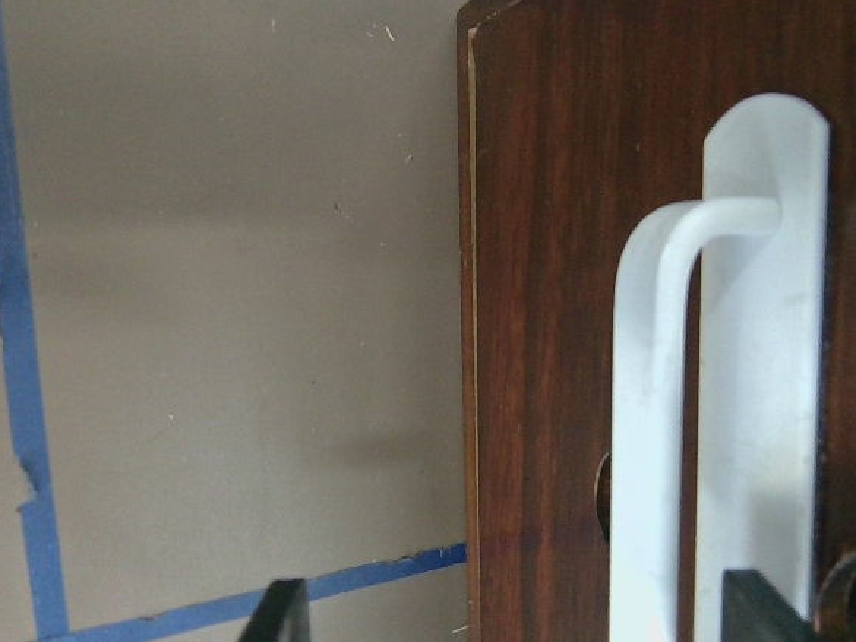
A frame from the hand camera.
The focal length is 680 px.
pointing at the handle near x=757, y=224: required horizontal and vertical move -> 4.5 centimeters right; 8.3 centimeters up
